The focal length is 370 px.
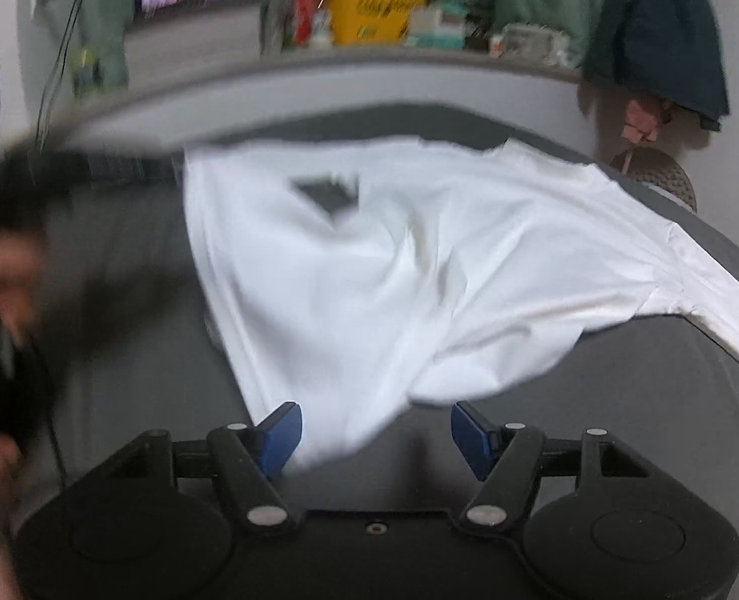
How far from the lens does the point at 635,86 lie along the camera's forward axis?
0.930 metres

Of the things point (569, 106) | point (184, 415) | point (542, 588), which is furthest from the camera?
point (569, 106)

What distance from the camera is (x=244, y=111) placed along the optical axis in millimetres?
695

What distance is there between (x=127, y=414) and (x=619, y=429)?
1.013ft

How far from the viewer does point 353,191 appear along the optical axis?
0.414 m

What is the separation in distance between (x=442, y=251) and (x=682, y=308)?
0.786 feet

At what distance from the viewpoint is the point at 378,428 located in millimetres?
194

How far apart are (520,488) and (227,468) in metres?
0.062

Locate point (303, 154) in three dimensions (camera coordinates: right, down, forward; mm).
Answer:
(-96, -213, 509)

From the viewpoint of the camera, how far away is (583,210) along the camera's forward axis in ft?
1.278

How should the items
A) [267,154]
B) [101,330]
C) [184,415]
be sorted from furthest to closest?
[267,154], [101,330], [184,415]

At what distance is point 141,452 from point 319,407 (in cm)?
12.8

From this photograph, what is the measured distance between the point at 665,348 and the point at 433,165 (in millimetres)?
353

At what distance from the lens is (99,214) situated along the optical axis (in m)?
0.421

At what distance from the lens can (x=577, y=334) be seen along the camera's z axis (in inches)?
8.19

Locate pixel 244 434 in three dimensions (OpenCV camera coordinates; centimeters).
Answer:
(-3.6, 3.8, 9.8)

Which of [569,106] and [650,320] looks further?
[569,106]

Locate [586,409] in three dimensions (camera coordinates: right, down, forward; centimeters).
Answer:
(13.4, 6.6, 19.5)

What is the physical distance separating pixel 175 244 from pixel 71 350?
6.12 inches

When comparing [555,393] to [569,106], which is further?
[569,106]

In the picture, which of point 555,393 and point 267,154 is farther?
point 267,154

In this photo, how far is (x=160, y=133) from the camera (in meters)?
0.622

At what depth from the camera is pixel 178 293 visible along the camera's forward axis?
0.283 metres
